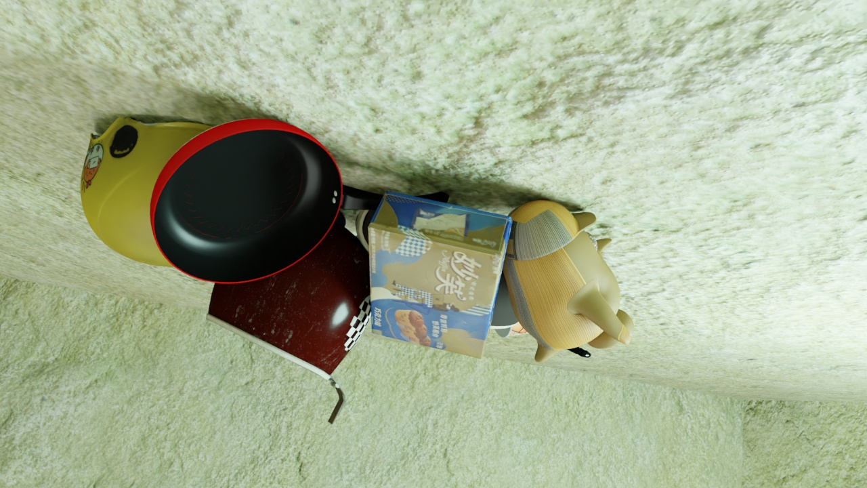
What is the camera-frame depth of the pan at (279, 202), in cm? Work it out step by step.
Edge pixels: (151, 202), (379, 200)
Actual size across the line of sight ≈ 26.8 cm
Size in pixels = √((379 - 151)² + (202 - 200)²) = 228 px
Focal length ≈ 620 px
Distance from the camera = focal length · actual size / size in pixels = 620 · 26.8 / 228 = 72.9 cm
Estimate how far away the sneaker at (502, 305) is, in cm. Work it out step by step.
Edge pixels: (364, 217), (522, 331)
Actual size across the line of sight ≈ 28.8 cm
Size in pixels = √((522 - 364)² + (331 - 217)²) = 195 px
Distance from the camera = focal length · actual size / size in pixels = 620 · 28.8 / 195 = 91.6 cm
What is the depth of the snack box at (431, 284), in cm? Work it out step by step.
Edge pixels: (442, 201), (411, 343)
Actual size across the line of sight ≈ 18.0 cm
Size in pixels = √((442 - 411)² + (343 - 201)²) = 145 px
Distance from the camera = focal length · actual size / size in pixels = 620 · 18.0 / 145 = 77.0 cm
